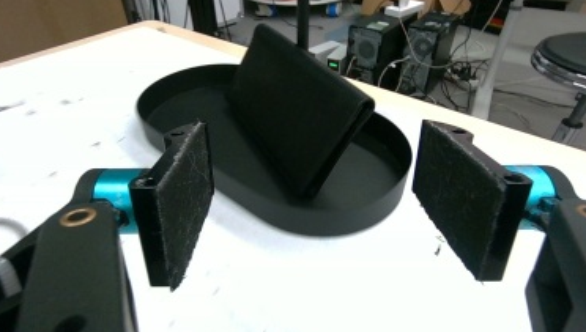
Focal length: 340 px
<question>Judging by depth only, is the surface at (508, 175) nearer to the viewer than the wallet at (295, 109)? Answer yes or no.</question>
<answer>Yes</answer>
